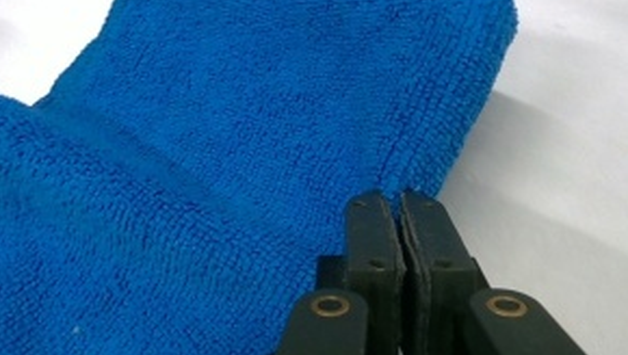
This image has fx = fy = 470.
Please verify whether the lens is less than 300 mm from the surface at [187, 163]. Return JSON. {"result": true}
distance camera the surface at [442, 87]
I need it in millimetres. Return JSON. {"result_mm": 110}
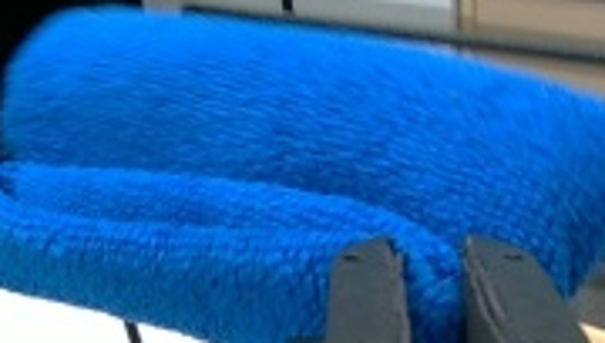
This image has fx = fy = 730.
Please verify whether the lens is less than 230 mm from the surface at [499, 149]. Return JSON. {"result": true}
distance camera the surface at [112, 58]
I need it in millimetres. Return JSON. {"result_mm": 178}
